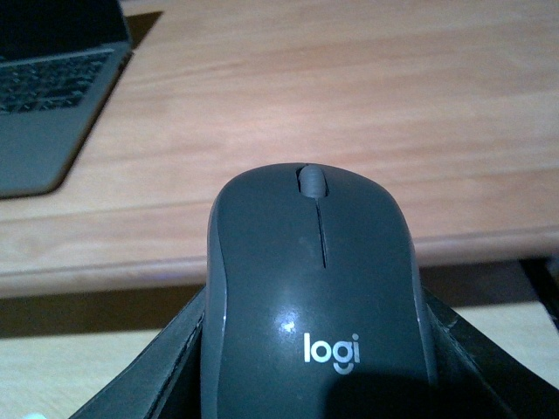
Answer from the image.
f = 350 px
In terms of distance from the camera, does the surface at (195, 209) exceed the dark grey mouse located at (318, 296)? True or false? True
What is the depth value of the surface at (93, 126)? About 0.272 m from the camera.
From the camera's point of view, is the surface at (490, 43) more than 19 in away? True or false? False
